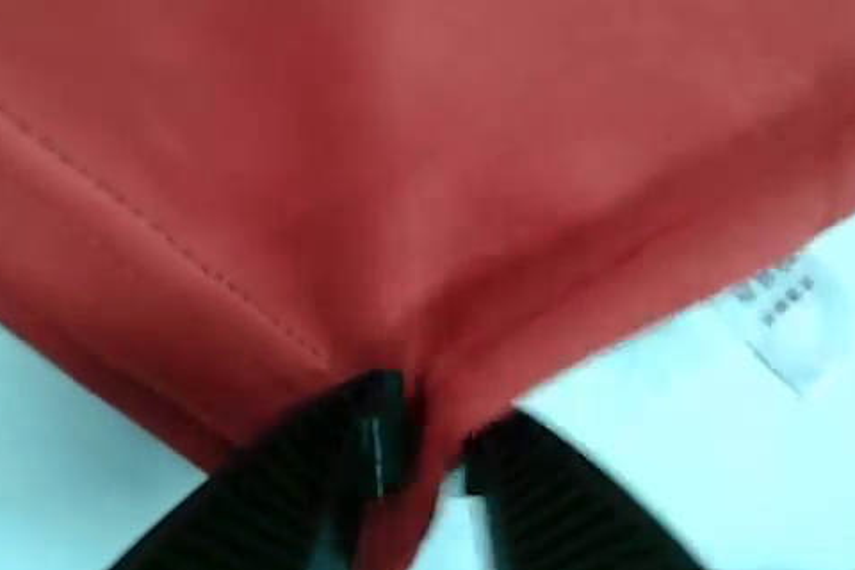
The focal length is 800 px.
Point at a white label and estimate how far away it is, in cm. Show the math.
Pixel: (791, 310)
Edge pixels: (754, 352), (834, 277)
Apparent size = √((834 - 754)² + (352 - 277)²) = 110 px
True size ≈ 1.8 cm
Distance from the camera = focal length · true size / apparent size = 800 · 1.8 / 110 = 13.1 cm
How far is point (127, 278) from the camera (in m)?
0.117
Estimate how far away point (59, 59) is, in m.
0.106
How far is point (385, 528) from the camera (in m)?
0.131
